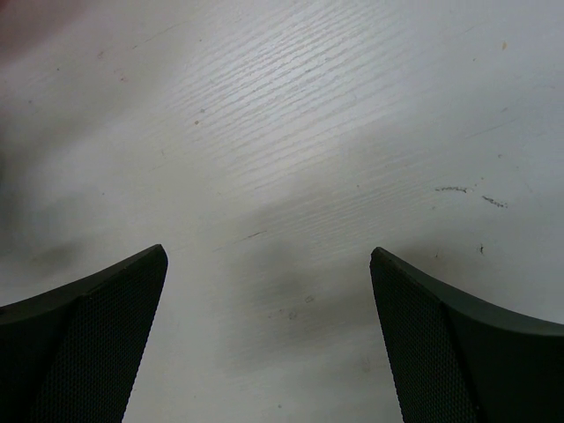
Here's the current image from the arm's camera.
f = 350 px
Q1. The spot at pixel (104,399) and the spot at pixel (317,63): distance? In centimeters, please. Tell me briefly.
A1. Close to 17.7 centimeters.

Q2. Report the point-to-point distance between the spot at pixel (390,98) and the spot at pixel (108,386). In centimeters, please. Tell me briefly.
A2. About 17.6 centimeters.

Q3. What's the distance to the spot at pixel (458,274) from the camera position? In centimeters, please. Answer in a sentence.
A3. It's about 18.8 centimeters away.

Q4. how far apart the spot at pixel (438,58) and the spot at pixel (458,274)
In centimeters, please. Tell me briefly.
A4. Looks like 11.4 centimeters.

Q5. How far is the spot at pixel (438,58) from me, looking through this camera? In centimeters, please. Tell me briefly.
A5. Close to 17.2 centimeters.

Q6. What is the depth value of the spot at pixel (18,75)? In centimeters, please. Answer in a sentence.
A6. It's about 23.2 centimeters away.

